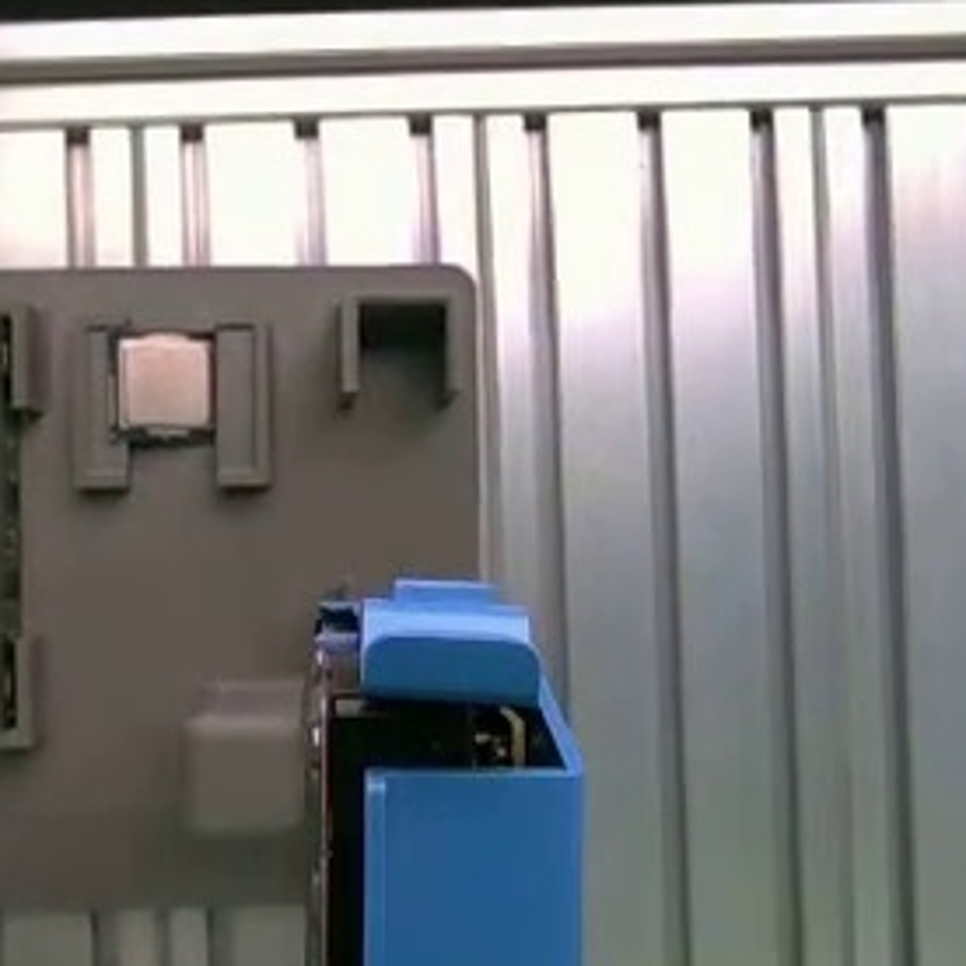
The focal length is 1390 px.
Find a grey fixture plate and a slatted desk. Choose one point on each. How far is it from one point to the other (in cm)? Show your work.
Grey fixture plate: pixel (155, 614), depth ≈ 46.8 cm
Slatted desk: pixel (964, 540), depth ≈ 48.1 cm
Gap across the image ≈ 28.1 cm
Depth gap = 48.1 − 46.8 = 1.3 cm
Total distance = √(gap across the image² + depth gap²) = √(28.1² + 1.3²) = 28.1 cm
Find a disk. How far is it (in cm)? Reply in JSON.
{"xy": [456, 855], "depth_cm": 12.2}
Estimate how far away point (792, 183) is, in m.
0.481
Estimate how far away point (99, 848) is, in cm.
46.8
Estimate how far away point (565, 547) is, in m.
0.478
